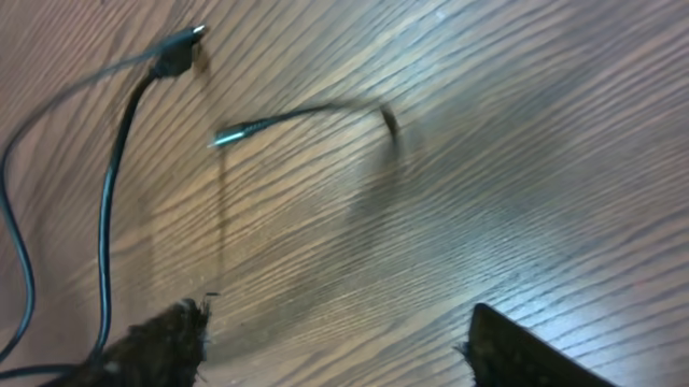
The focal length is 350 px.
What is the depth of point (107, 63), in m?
0.26
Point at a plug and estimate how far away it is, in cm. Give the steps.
Pixel: (176, 59)
Endpoints: (166, 76), (187, 28)
Span in the image = √((187 - 166)² + (76 - 28)²) = 52 px
Actual span ≈ 3.7 cm
Depth = focal length × actual span / span in the image = 350 × 3.7 / 52 = 24.9 cm
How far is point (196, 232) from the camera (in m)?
0.28
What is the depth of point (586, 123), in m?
0.18
